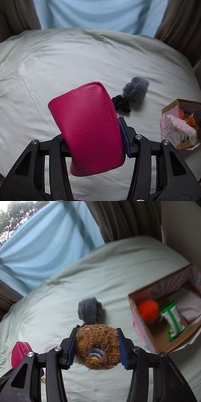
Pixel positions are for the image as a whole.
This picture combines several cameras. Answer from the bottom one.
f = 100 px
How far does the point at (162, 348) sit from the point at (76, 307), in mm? ~379mm
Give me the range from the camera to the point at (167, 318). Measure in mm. Roughly 214mm from the viewpoint.
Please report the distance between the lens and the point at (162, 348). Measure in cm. Around 20.7cm.
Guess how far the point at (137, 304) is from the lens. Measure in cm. Depth: 24.6cm.
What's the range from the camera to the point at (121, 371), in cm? The point at (121, 371) sits about 22.0cm away.
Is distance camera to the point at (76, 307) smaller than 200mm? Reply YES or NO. NO
